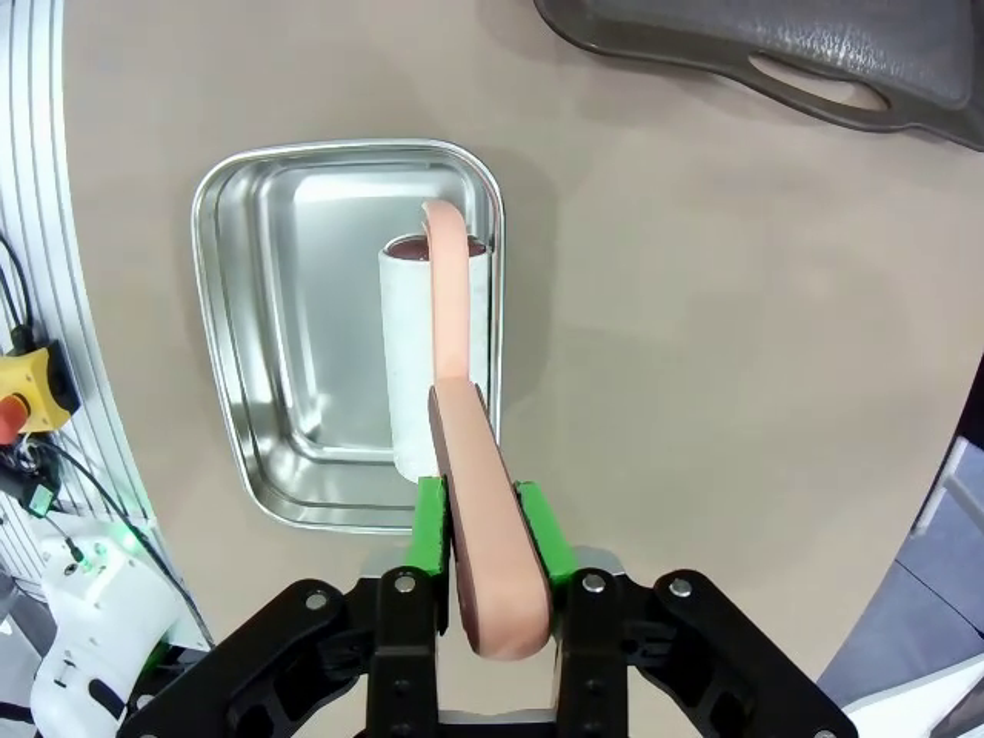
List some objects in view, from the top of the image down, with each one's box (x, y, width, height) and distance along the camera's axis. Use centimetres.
- metal tray: [192, 140, 312, 392]; 26.0 cm
- white cylinder: [378, 235, 111, 248]; 19.8 cm

